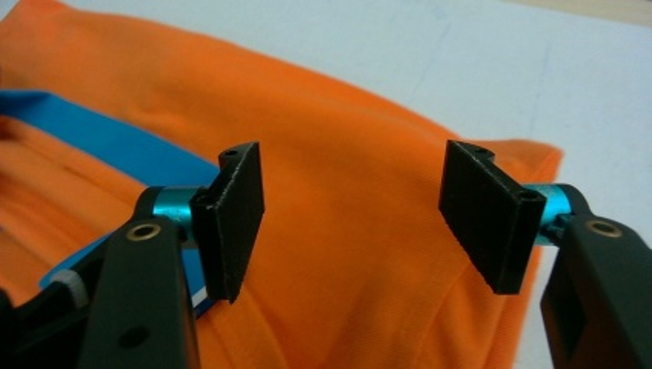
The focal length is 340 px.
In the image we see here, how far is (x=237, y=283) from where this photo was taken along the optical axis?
8.5 cm

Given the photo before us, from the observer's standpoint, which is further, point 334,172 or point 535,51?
point 535,51

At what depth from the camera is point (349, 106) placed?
0.642 feet

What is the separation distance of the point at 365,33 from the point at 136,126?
0.179m

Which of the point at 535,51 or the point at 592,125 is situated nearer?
the point at 592,125

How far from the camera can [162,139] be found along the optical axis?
210mm

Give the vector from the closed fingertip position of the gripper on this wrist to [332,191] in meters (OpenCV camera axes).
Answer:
(-0.005, -0.003, 0.065)

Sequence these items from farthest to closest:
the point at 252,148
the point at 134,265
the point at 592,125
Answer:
1. the point at 592,125
2. the point at 252,148
3. the point at 134,265

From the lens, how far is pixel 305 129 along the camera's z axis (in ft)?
0.631

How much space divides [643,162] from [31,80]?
0.402 m

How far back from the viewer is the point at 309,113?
19.4 cm

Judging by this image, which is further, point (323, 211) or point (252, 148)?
point (323, 211)

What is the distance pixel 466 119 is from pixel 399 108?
0.041 m

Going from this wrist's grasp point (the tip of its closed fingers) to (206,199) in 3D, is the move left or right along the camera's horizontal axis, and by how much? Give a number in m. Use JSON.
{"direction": "left", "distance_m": 0.037}

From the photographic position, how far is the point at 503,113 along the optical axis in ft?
0.665

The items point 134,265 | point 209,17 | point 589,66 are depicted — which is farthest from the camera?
point 209,17

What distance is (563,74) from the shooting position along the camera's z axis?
0.716ft

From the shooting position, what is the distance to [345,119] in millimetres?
190

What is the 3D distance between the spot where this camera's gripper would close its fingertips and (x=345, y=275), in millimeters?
50

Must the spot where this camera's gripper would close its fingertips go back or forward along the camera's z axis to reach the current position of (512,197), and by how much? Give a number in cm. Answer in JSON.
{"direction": "back", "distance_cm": 3.7}

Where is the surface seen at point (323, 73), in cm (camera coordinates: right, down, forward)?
(-0.1, -7.8, 23.4)

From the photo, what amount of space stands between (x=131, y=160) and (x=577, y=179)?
9.79 inches

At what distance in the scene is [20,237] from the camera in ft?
0.555

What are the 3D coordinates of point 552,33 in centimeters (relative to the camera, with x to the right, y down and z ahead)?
(16.7, -11.1, 24.3)

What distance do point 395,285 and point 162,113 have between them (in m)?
0.180

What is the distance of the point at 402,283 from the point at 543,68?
0.606 ft

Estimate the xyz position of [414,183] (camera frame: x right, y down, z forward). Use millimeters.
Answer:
(46, 0, 172)
